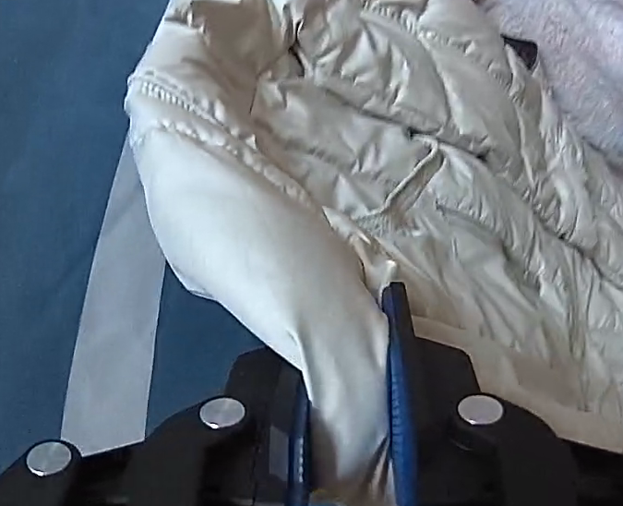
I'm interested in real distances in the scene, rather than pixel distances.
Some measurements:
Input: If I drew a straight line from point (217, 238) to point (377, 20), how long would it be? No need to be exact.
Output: Approx. 0.26 metres
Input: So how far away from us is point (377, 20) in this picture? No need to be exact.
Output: Approx. 0.32 metres
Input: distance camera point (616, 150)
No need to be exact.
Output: Approx. 0.70 metres
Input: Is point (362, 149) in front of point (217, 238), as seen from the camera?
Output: Nope
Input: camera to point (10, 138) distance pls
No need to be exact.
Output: Approx. 0.17 metres
